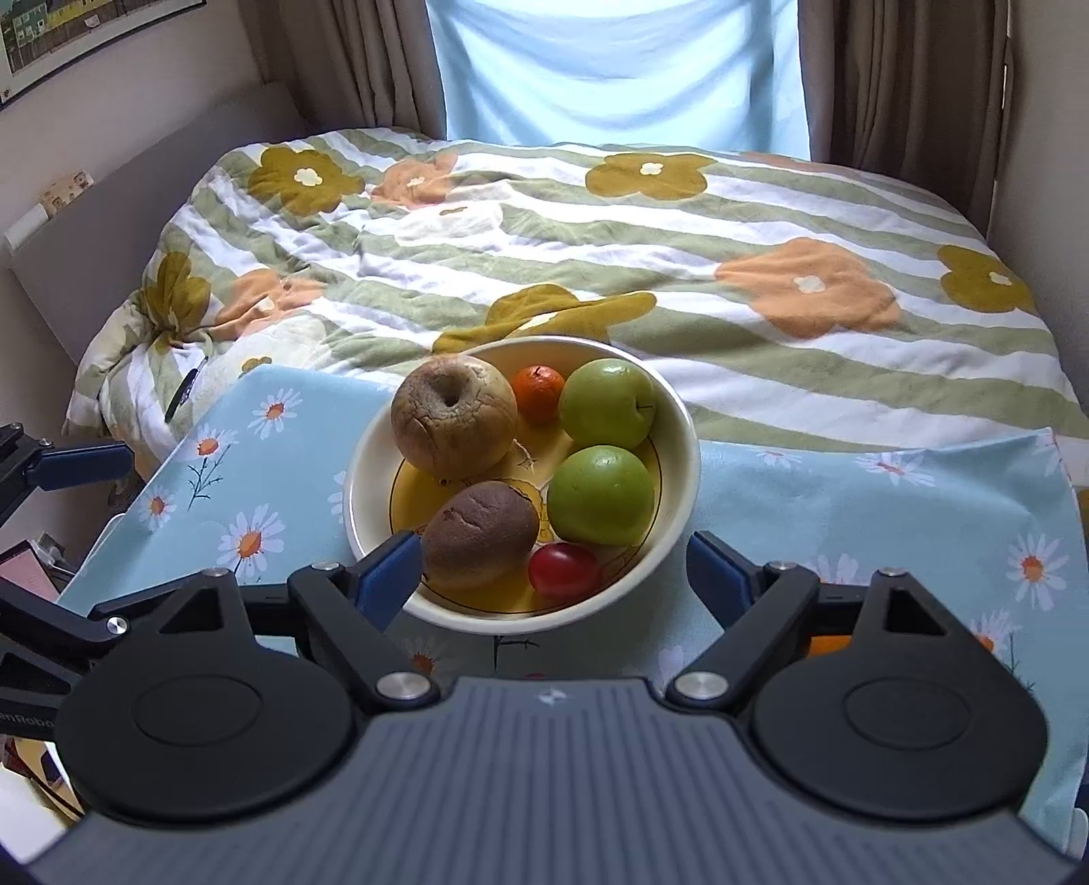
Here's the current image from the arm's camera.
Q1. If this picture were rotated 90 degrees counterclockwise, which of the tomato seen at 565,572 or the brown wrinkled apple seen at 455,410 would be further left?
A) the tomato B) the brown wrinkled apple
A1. B

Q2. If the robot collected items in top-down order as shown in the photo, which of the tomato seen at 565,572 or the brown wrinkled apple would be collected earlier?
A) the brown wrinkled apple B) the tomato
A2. A

